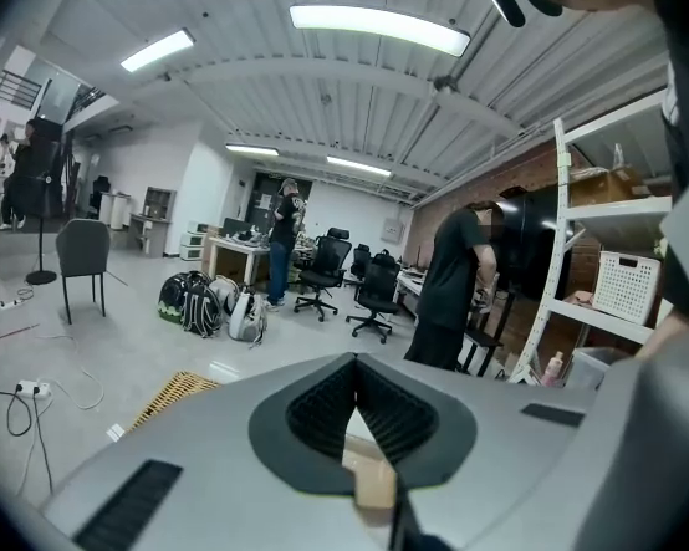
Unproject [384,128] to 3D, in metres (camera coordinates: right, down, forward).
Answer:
(0.608, -2.224, 2.336)

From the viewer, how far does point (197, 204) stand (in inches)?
125.09

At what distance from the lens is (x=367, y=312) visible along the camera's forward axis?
10.157 ft

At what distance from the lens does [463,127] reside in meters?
1.76

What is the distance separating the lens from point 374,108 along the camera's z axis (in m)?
1.94

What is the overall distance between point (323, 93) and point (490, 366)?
3.60m

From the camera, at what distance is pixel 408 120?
1989 mm

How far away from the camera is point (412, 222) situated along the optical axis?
4500 mm

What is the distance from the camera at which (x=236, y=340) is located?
4.870 feet

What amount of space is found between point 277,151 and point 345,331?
10.834 ft

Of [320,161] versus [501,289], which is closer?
[501,289]

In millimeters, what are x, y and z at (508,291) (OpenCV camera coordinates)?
(1146, 131, 1068)

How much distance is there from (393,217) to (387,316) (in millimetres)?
2400

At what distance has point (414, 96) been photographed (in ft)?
4.41

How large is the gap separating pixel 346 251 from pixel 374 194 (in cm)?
223.2

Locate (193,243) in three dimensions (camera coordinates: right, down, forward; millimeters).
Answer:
(-3016, -602, 3136)

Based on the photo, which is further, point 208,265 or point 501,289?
point 208,265

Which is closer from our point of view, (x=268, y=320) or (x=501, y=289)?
(x=501, y=289)

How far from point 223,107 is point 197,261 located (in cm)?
293.6

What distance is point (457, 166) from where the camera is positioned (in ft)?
8.95

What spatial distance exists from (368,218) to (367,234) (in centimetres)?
38.8

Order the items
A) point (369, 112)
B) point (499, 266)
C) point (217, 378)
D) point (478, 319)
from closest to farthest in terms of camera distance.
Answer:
1. point (217, 378)
2. point (499, 266)
3. point (478, 319)
4. point (369, 112)

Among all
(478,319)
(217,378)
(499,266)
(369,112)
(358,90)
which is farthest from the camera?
(369,112)
